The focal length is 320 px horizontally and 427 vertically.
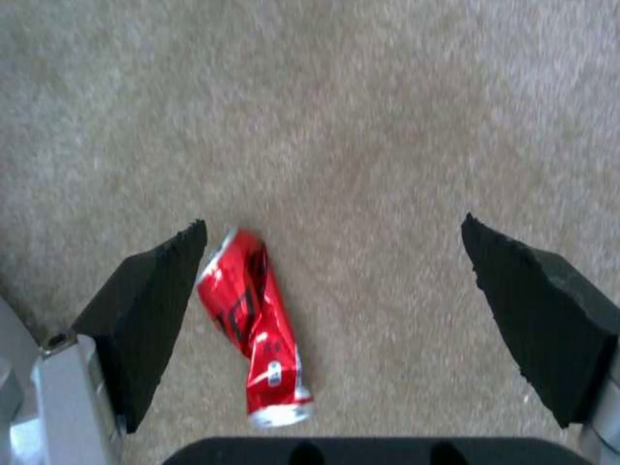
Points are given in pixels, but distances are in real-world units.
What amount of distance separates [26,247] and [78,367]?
350 mm

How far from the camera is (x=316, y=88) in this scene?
0.909 ft

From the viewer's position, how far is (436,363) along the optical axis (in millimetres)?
262

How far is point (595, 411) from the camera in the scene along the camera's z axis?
2.84 inches

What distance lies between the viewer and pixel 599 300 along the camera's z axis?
7.7cm

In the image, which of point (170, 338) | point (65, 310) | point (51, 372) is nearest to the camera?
point (51, 372)

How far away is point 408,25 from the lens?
26.7 cm

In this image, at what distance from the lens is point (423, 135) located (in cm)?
26.5

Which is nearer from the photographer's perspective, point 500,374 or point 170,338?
point 170,338

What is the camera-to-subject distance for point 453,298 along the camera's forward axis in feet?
0.855

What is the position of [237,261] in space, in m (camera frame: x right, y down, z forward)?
(-0.056, 0.015, 0.243)

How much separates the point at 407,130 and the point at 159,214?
0.234 meters

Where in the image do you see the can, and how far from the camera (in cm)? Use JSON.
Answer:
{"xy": [256, 327], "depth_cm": 24.9}

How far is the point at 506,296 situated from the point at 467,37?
0.739 feet

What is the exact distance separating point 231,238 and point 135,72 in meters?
0.170

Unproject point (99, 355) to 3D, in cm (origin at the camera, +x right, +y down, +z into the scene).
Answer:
(-4.6, 2.0, 6.8)

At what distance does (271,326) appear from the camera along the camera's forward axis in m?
0.249

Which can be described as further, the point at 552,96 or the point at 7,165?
the point at 7,165
